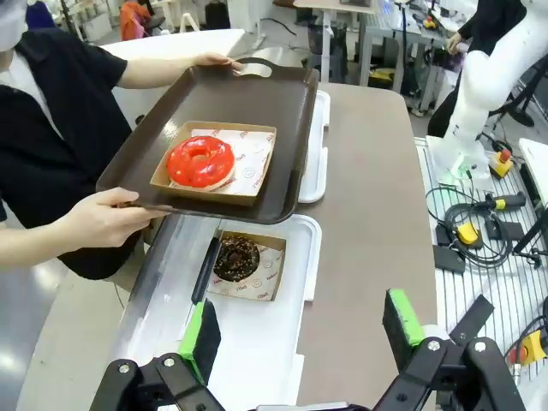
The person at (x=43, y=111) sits 0.433 metres from the camera.
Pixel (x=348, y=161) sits 0.758 metres from the camera.
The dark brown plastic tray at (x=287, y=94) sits 0.554 metres from the camera.
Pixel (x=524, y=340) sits 0.526 metres from the camera.
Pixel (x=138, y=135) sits 0.470 metres from the camera.
